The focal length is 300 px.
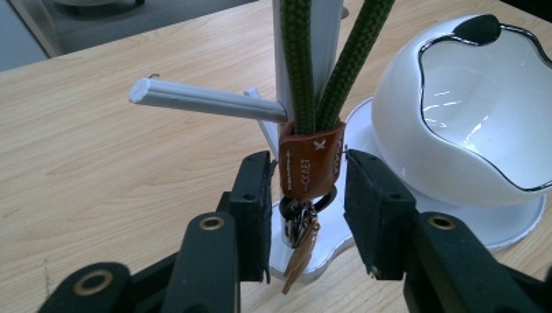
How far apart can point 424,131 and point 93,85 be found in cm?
33.5

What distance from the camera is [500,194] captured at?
0.172 metres

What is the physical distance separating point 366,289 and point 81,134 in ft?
0.936

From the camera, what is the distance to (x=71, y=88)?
326mm

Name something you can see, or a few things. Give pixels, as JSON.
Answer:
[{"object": "white post", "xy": [327, 36]}]

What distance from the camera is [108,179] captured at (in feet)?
0.831

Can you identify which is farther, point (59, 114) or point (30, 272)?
point (59, 114)

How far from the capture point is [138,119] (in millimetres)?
296

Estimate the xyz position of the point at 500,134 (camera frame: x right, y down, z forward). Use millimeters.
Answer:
(182, -18, 236)

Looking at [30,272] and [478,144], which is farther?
[478,144]

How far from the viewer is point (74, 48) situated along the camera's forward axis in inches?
56.98

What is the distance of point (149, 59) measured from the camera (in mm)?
360

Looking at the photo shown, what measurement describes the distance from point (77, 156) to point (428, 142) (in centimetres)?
28.6

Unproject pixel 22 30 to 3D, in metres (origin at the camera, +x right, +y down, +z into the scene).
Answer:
(-0.976, -0.484, 1.149)

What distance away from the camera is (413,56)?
0.607 ft

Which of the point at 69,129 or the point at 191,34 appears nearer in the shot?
the point at 69,129

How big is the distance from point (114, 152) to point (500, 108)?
0.334m

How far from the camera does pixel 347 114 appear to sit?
30.1 cm
